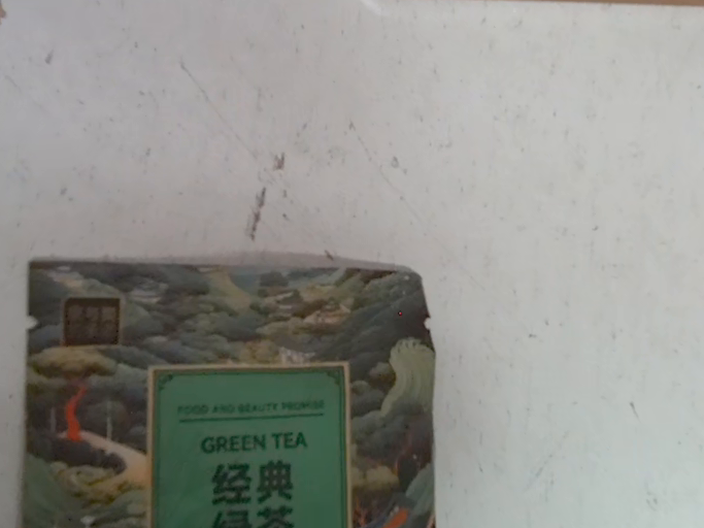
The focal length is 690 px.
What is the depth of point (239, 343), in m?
0.132
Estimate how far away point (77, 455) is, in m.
0.120
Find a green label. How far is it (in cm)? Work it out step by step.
Pixel: (248, 431)
Opposite edges: (151, 525), (351, 520)
Size in the image = √((351 − 151)² + (525 − 520)²) = 200 px
Actual size ≈ 3.7 cm
Depth = focal length × actual size / size in the image = 690 × 3.7 / 200 = 12.8 cm
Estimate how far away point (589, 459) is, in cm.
16.3
